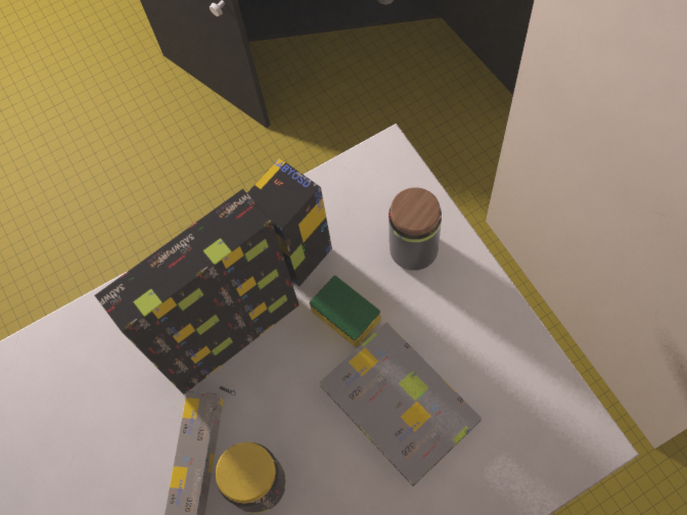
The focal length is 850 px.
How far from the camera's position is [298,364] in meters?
1.206

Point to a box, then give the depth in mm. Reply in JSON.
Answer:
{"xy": [204, 292], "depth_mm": 997}

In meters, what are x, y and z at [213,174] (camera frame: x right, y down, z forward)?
(-0.318, -0.204, 2.104)

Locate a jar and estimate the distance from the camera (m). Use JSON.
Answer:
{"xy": [414, 228], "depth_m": 1.124}

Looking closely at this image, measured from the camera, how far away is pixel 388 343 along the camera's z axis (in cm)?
118.8

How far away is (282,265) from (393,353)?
213 mm

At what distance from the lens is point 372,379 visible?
1170 millimetres

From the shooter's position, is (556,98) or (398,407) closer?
(398,407)

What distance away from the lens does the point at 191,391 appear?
1155 millimetres

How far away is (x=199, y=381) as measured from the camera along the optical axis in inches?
47.31

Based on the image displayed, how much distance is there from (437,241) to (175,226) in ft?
3.341

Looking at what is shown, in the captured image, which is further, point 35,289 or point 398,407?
point 35,289

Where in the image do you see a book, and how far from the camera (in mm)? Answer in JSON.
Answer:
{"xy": [400, 403], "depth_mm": 1155}

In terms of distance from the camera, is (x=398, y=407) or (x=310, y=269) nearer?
(x=398, y=407)

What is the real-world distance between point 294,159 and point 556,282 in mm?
711

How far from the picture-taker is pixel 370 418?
115.0 centimetres

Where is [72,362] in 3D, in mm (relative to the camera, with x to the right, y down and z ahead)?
(-385, 149, 1227)

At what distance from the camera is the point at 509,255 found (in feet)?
6.479

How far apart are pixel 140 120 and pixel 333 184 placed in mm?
1024

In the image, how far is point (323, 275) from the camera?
1.255 metres
